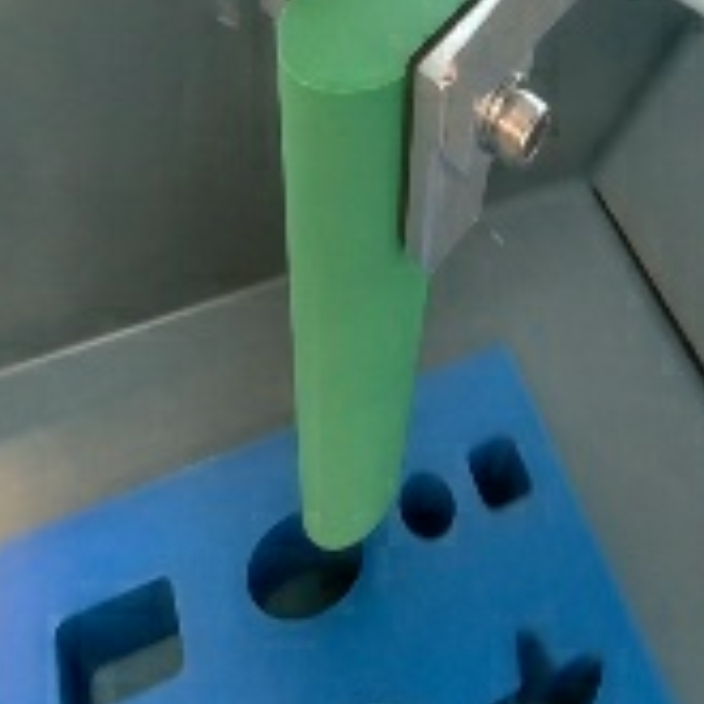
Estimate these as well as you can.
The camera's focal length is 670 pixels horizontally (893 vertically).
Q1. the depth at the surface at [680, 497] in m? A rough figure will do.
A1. Roughly 0.33 m

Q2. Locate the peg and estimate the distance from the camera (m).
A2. [356, 279], 0.13 m

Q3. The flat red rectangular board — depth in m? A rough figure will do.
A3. The camera can't see the flat red rectangular board from here.

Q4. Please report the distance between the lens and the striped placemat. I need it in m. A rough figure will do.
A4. I can't spot any striped placemat.

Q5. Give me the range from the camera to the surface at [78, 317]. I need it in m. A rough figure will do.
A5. Roughly 0.34 m

